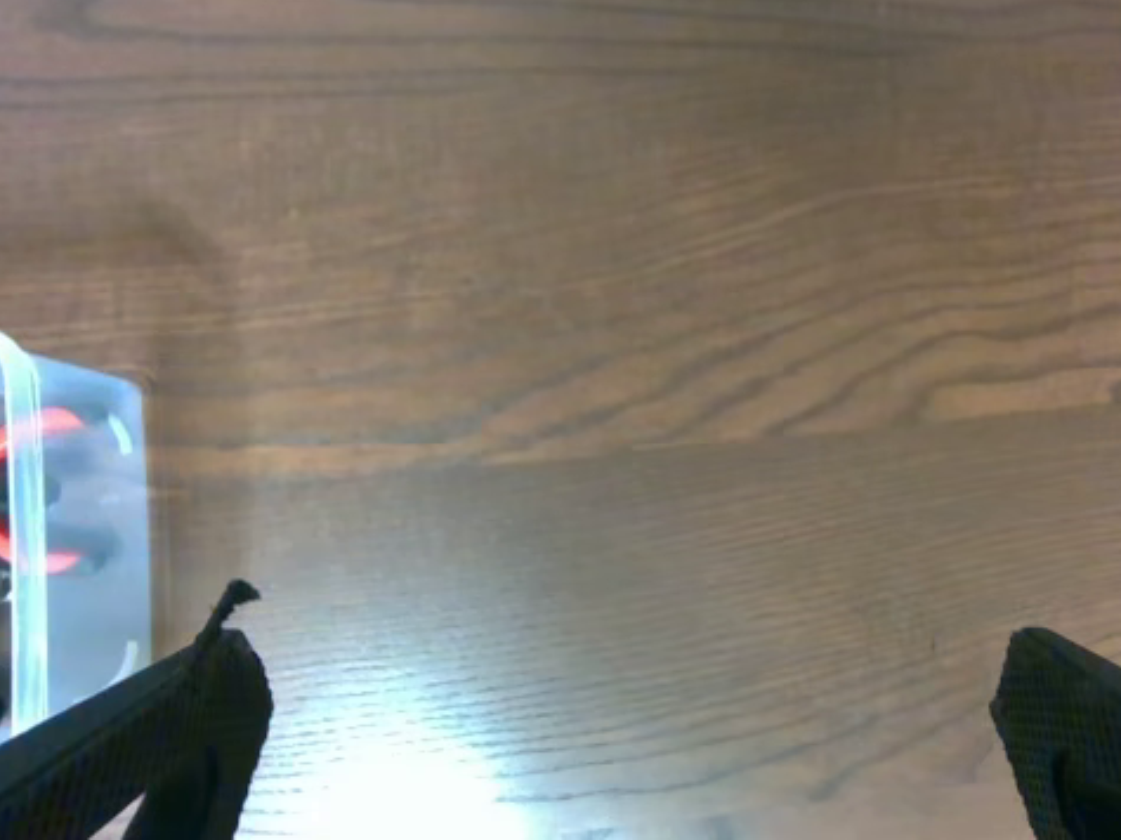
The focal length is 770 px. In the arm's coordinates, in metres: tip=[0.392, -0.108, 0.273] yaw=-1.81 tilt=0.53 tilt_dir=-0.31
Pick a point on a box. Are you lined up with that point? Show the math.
Box: pixel (69, 626)
Spot straight below the gripper: (602, 539)
Error right in the picture ≈ -0.212 m
Error up in the picture ≈ -0.032 m
Picture right, in the arm's axes = (cos(yaw), sin(yaw)) = (cos(-1.81), sin(-1.81)) = (-0.237, -0.972)
Picture up, in the arm's axes = (-sin(yaw), cos(yaw)) = (0.972, -0.237)
Move = error right × picture right + error up × picture up = -0.212 × (-0.237, -0.972) + (-0.032) × (0.972, -0.237) = (0.019, 0.214) m
Target = tip + move = (0.392, -0.108) + (0.019, 0.214) = (0.411, 0.106) m
Length of the move = √(0.019² + 0.214²) = 0.215 m
Lined up (within 0.02 m)? 0.215 ≥ 0.02, so no
